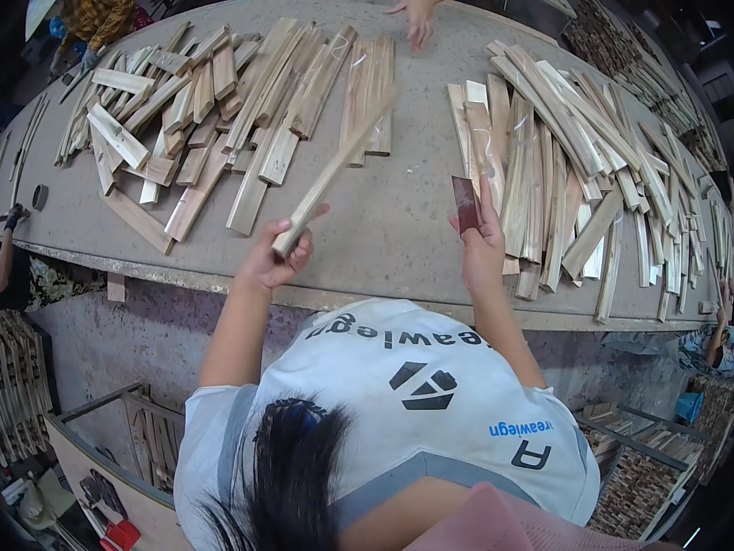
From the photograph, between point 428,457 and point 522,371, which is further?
point 522,371

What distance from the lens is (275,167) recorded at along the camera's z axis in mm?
484

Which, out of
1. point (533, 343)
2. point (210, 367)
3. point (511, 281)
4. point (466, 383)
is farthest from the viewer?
point (533, 343)

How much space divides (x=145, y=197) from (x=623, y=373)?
320.1 cm

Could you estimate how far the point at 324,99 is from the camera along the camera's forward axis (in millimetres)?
521

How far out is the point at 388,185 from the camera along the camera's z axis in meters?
0.522

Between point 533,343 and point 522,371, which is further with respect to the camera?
point 533,343

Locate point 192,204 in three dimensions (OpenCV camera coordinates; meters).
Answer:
(-0.345, -0.140, 0.470)

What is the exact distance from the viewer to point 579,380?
4.754ft

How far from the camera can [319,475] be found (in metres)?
0.150

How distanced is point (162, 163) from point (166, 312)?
1197mm

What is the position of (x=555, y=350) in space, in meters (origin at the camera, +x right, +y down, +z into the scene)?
(1.149, 0.454, 1.398)

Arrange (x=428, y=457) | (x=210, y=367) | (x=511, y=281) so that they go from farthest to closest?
1. (x=511, y=281)
2. (x=210, y=367)
3. (x=428, y=457)

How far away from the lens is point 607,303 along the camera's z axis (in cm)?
52.7

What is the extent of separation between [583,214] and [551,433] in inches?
21.62

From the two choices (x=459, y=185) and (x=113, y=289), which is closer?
(x=459, y=185)

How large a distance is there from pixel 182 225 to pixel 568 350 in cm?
198.6

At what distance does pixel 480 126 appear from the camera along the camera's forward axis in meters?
0.489

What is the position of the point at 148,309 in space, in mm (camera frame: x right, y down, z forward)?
(-1266, 197, 1271)

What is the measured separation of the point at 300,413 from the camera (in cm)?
19.5

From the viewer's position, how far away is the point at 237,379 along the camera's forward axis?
350mm

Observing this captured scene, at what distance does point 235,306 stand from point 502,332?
1.214 feet

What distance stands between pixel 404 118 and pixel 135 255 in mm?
675
